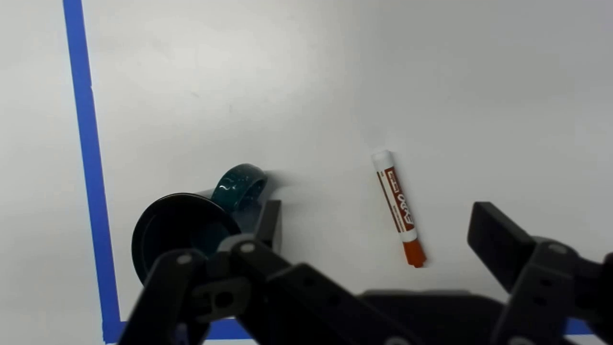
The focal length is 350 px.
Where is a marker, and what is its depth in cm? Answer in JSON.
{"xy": [381, 158], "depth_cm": 35.0}
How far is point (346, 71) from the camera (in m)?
0.353
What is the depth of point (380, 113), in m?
0.351
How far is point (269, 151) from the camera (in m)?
0.372
